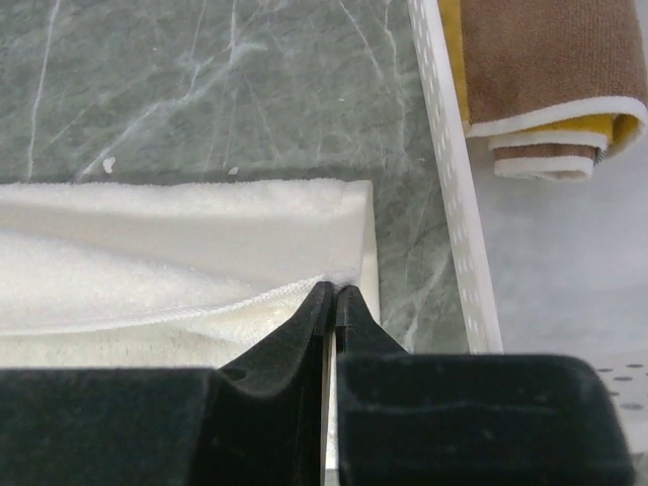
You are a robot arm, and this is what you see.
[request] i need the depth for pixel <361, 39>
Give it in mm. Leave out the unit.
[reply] 259
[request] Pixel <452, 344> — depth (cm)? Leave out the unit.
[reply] 23.4
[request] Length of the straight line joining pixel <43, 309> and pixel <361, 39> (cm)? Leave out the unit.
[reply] 23.4
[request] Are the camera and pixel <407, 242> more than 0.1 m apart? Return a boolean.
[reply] True
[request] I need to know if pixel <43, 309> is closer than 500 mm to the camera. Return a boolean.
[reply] True
